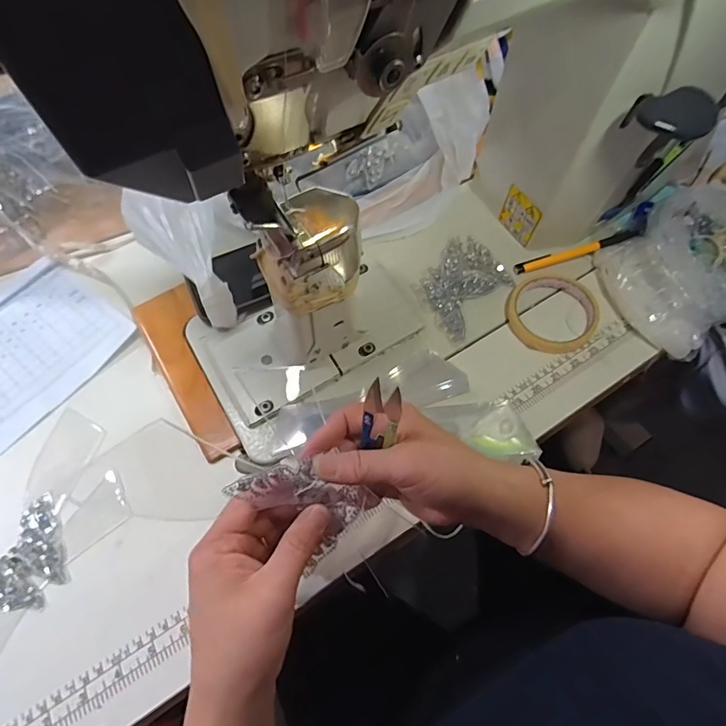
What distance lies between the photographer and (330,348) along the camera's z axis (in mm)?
462

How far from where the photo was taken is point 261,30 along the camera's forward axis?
0.533 ft

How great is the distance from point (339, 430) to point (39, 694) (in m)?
0.296

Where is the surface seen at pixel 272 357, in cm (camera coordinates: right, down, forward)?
(-8.8, -0.7, 46.4)

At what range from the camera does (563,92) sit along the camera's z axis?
0.386 metres

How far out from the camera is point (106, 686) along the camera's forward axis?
360 millimetres

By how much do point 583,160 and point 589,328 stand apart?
0.541 ft

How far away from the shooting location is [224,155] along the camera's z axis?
19.0 cm

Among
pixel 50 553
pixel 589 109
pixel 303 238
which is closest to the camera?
pixel 303 238

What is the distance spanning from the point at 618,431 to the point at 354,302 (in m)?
0.810

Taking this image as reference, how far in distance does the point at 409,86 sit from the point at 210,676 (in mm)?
323

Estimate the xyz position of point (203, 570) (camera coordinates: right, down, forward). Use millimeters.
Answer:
(-90, 116, 273)

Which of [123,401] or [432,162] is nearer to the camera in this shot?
[123,401]

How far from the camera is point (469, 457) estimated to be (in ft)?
0.964

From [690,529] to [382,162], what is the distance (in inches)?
18.48

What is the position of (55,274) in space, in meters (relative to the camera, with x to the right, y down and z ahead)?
(-0.362, -0.106, 0.565)

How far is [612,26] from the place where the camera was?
0.316 metres

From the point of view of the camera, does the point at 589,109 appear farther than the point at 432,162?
No

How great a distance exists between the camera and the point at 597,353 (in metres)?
0.462

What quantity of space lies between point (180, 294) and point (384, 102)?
0.341 metres

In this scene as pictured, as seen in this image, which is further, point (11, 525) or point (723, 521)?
point (11, 525)

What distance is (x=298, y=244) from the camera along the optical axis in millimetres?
315

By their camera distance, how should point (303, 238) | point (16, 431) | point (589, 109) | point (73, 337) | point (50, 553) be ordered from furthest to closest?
point (73, 337) → point (16, 431) → point (50, 553) → point (589, 109) → point (303, 238)
